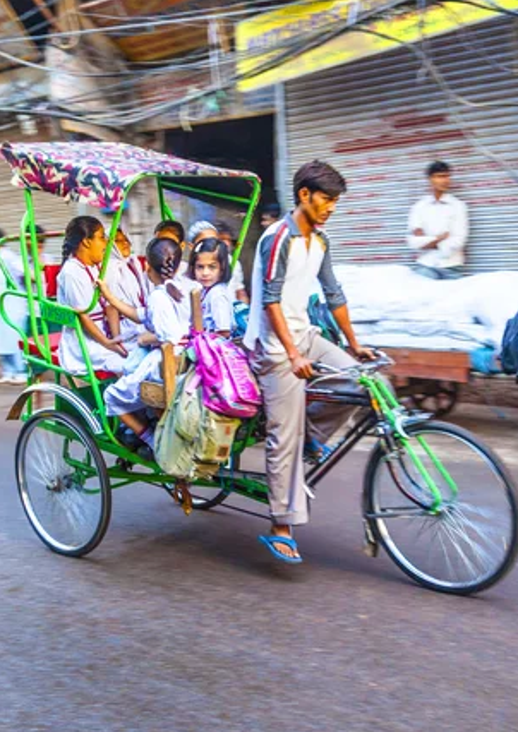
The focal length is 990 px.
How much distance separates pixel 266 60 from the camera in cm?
973

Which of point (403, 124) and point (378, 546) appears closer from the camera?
point (378, 546)

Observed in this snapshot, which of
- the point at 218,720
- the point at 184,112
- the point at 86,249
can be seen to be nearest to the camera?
the point at 218,720

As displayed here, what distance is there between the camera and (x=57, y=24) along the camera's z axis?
40.9 feet

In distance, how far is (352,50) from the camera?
8.84m

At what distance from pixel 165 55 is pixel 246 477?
901 cm

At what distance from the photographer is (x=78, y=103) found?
1239 centimetres

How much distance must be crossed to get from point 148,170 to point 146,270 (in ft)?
2.53

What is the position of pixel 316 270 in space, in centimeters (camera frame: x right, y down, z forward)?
(25, -42, 433)

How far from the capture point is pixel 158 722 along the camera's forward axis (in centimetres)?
306

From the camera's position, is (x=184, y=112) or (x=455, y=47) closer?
(x=455, y=47)

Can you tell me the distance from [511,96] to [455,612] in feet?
19.4

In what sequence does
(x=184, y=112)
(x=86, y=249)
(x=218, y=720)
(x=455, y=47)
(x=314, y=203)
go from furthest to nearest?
(x=184, y=112)
(x=455, y=47)
(x=86, y=249)
(x=314, y=203)
(x=218, y=720)

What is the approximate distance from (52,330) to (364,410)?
3405 millimetres

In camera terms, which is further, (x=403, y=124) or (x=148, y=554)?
(x=403, y=124)

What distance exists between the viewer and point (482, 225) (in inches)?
350

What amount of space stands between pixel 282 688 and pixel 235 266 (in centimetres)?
269

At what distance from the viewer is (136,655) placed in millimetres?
3579

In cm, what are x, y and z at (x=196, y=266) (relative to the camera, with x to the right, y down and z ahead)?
(-30, -48, 473)

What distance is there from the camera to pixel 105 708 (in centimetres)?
317

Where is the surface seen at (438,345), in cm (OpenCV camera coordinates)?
(133, -15, 732)

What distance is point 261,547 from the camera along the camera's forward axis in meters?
4.83

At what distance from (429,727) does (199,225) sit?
3205mm
